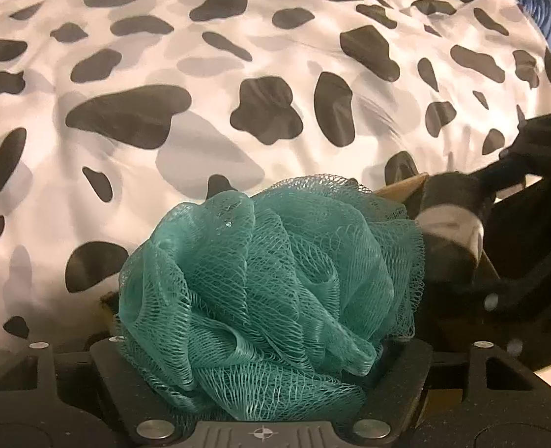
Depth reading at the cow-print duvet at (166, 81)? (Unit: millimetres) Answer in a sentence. It's about 302 mm away.
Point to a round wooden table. I don't see any round wooden table in this image.
